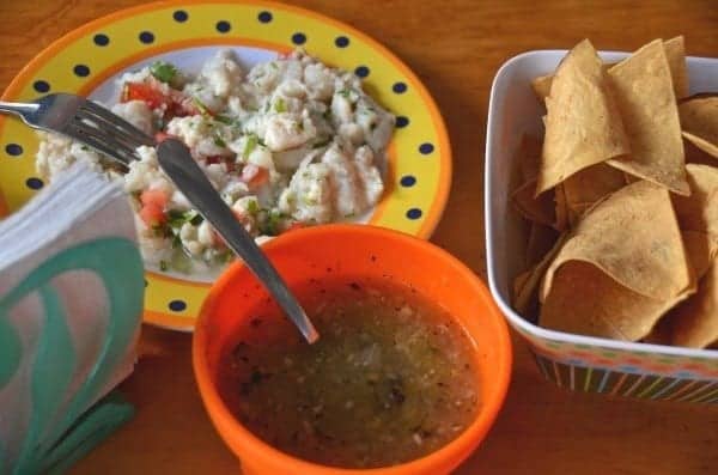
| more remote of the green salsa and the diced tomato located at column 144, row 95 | The diced tomato |
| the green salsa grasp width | 11 centimetres |
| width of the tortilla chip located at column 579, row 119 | 6 centimetres |
